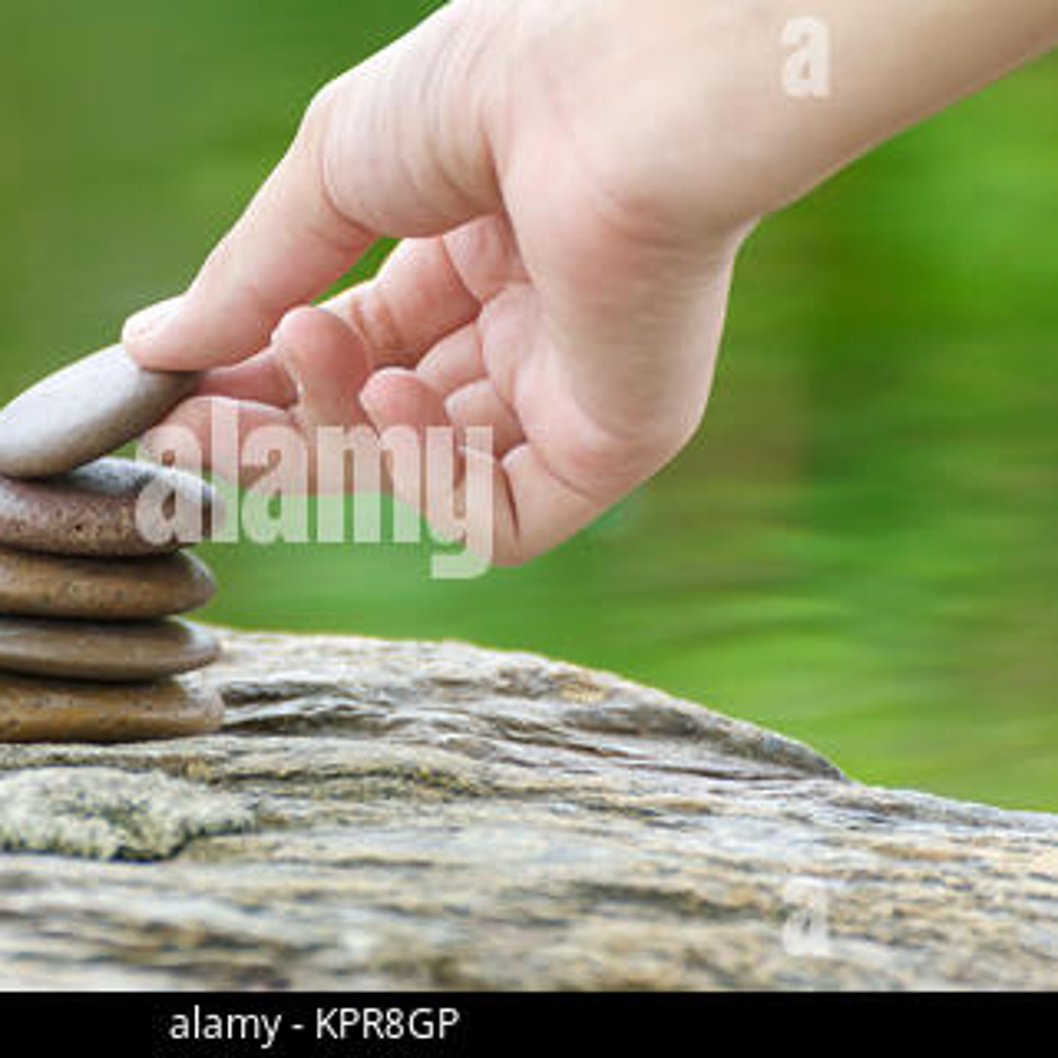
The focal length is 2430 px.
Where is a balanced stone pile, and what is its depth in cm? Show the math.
Position in the image: (67, 576)
Edges: (28, 738), (120, 348)
Size in pixels = √((120 − 28)² + (738 − 348)²) = 401 px
Physical size ≈ 8.0 cm
Depth = focal length × physical size ÷ size in pixels = 2430 × 8.0 ÷ 401 = 48.5 cm
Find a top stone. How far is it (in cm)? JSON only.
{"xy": [81, 414], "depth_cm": 47.8}
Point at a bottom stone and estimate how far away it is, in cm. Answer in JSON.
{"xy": [47, 709], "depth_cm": 48.1}
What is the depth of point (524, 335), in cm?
49.1
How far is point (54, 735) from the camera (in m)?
0.482
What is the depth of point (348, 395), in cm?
47.8
